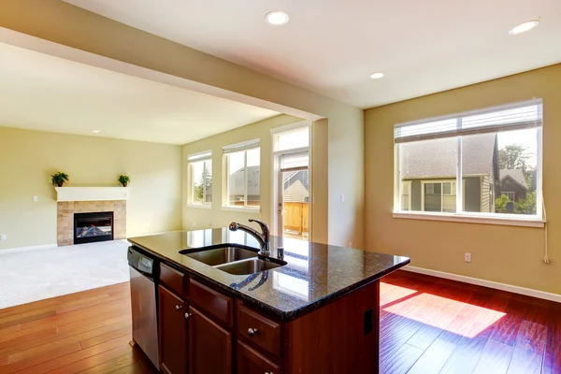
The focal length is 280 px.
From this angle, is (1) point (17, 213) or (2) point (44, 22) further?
(1) point (17, 213)

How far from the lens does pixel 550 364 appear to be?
2.03m

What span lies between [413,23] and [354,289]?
228 centimetres

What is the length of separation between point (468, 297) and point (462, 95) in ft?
8.50

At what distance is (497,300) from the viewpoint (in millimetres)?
3146

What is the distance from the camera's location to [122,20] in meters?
2.27

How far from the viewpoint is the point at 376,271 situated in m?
1.41

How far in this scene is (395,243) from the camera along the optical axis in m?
4.43

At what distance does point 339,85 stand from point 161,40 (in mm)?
2224

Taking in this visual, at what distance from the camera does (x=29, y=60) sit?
2.92 m

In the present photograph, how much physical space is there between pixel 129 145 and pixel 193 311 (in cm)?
725

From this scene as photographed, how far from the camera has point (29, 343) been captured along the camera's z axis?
2.39 metres

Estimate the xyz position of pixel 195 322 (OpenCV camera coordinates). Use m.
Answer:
(-0.46, 0.73, 1.50)

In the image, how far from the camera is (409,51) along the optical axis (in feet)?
9.23

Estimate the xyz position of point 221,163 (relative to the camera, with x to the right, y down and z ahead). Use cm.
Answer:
(-146, -59, 684)

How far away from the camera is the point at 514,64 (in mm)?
3078

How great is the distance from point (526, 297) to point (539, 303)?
0.16 metres

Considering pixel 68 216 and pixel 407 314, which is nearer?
pixel 407 314

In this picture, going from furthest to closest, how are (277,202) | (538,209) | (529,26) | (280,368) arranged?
(277,202), (538,209), (529,26), (280,368)

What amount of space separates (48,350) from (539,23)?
491 centimetres

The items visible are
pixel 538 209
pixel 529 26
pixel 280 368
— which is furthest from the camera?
pixel 538 209

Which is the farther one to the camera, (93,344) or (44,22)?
(93,344)

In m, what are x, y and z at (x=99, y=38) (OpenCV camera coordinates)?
(-1.44, -1.18, 2.21)
